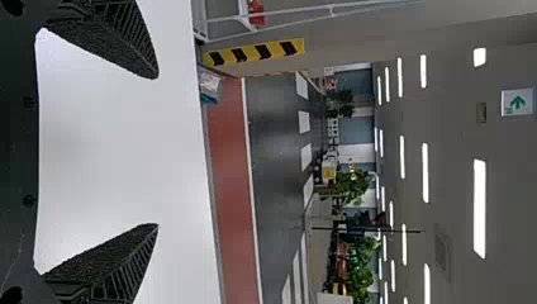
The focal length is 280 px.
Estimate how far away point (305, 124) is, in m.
7.753
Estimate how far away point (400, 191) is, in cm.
851.6
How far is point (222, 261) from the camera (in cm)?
273.9
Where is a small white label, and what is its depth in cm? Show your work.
Location: (517, 98)
Edges: (518, 90), (518, 114)
Apparent size = 114 - 90 = 24 px
Physical size: about 21.1 cm
Depth = focal length * physical size / apparent size = 280 * 21.1 / 24 = 246.2 cm
